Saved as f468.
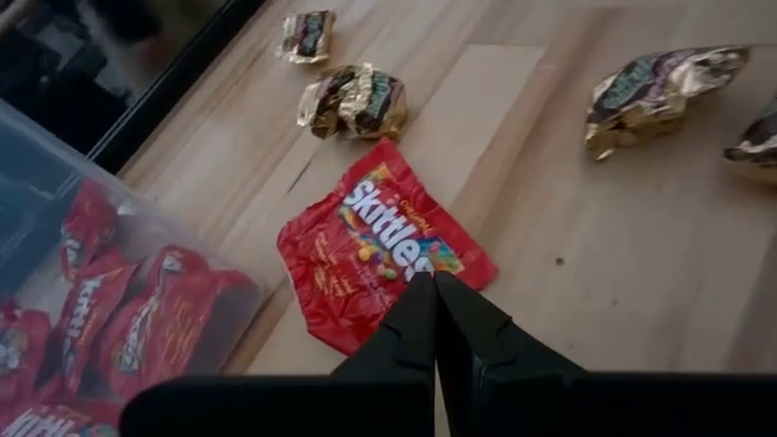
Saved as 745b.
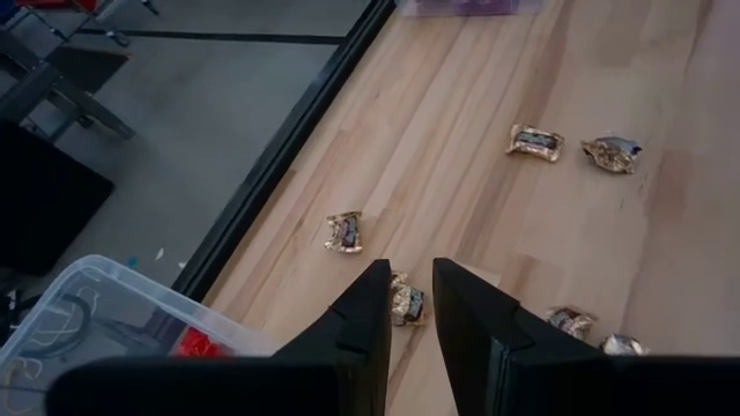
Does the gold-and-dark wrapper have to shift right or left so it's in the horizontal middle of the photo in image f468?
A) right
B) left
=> B
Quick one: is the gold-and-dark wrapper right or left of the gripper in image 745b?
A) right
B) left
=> A
